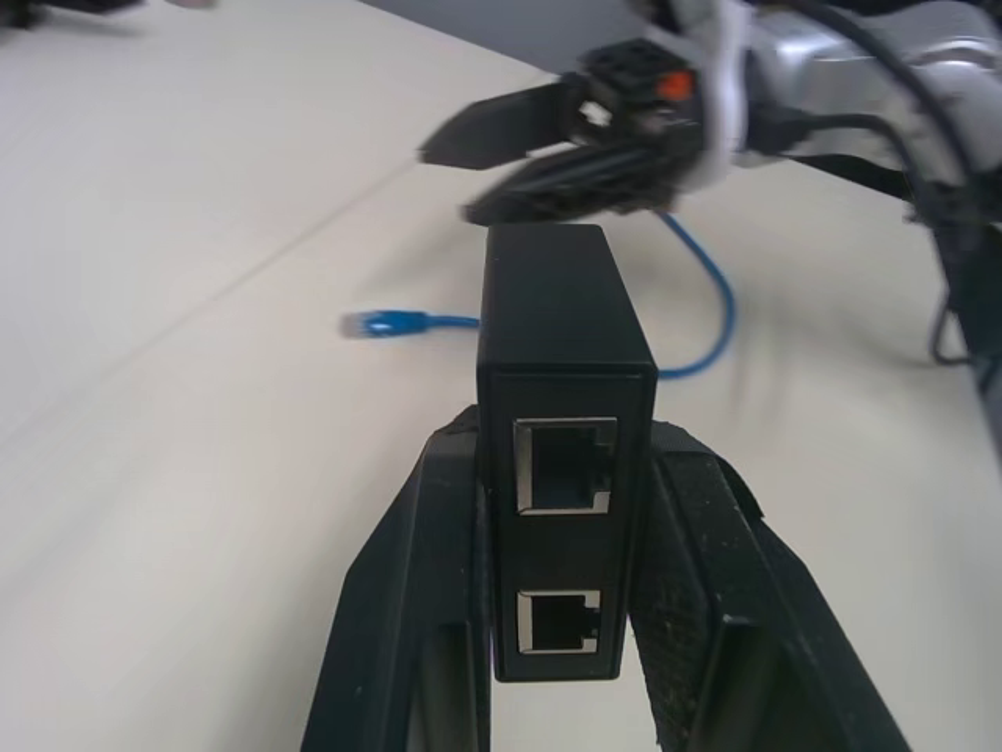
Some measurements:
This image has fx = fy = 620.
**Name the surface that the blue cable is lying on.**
A pale, off-white tabletop.

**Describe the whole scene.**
A black gripper in the foreground holds a black box with two metal-edged ports facing the camera. Behind it, a blue cable with a clear plug lies on a pale tabletop. Another robot arm with a dark two-fingered gripper reaches in from the upper right.

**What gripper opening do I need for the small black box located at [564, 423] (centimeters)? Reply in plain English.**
roughly 2.0 centimeters

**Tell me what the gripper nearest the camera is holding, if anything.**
It is holding a small black box with two ports on its front.

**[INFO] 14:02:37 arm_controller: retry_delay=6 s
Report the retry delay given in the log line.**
6 s

